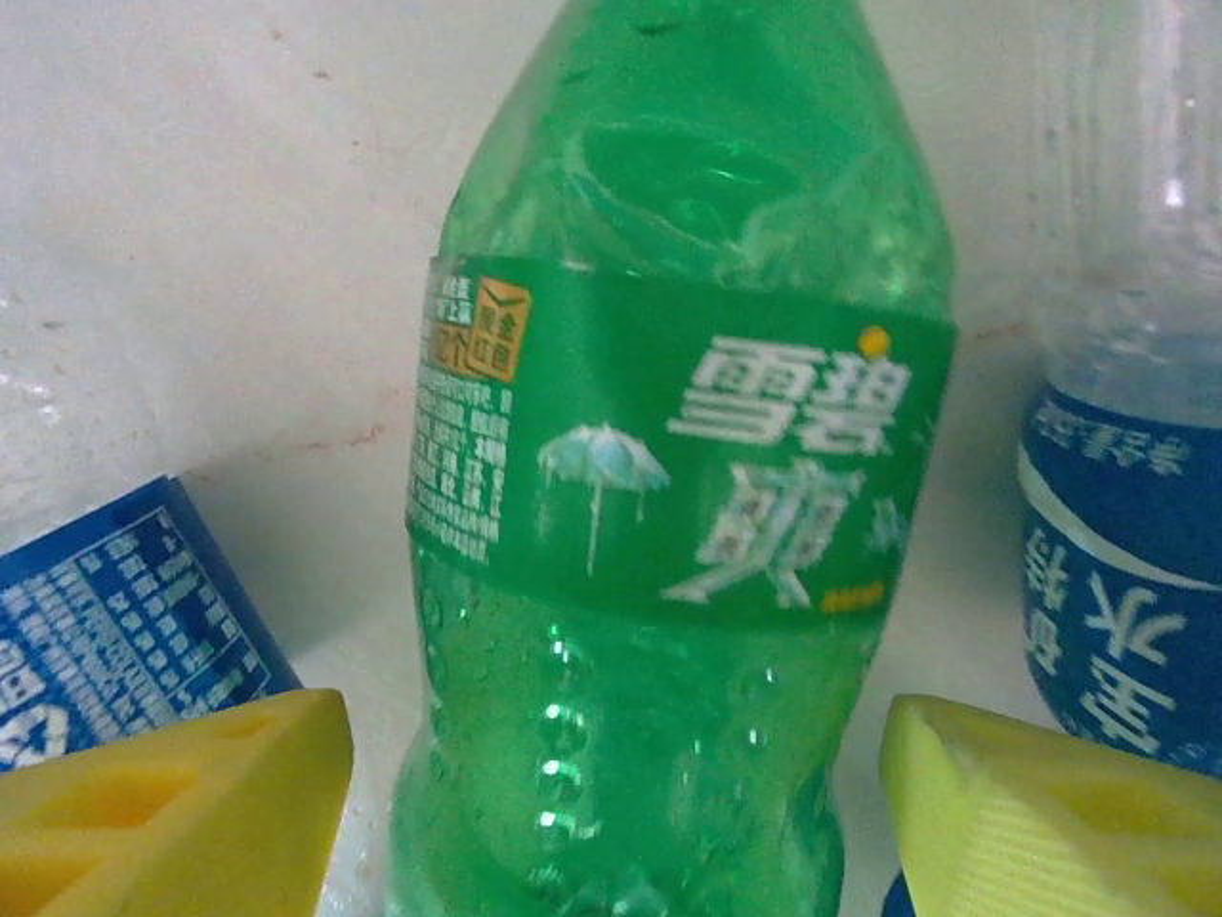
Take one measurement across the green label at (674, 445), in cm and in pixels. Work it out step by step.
Physical span ≈ 3.0 cm
Edges: (652, 615), (695, 286)
Span in pixels = √((695 - 652)² + (615 - 286)²) = 332 px
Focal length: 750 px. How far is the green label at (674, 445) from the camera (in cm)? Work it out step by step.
Distance from the camera = focal length × physical span / span in pixels = 750 × 3.0 / 332 = 6.8 cm
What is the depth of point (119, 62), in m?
0.116
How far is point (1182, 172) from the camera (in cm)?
11.3
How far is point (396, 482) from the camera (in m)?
0.130
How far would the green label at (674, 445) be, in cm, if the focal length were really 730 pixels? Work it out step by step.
Distance from the camera = focal length × physical span / span in pixels = 730 × 3.0 / 332 = 6.6 cm
